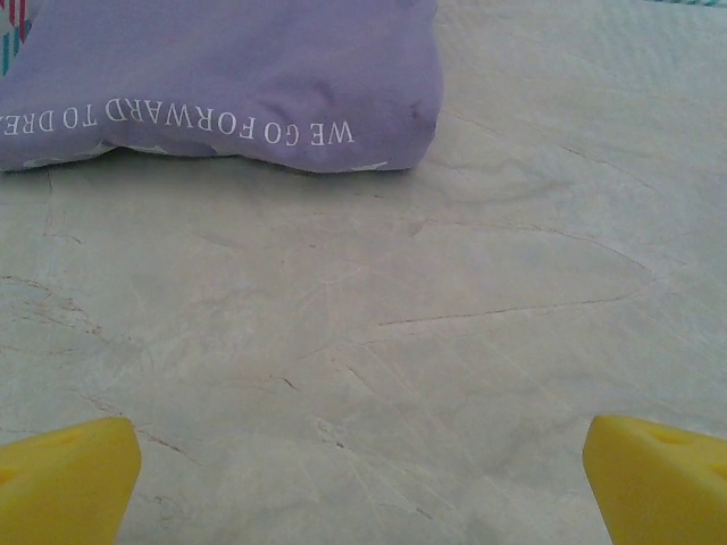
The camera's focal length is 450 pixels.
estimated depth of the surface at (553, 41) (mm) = 307
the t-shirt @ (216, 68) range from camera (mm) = 201
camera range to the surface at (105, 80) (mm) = 199
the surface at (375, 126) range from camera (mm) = 192
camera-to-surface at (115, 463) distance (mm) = 86
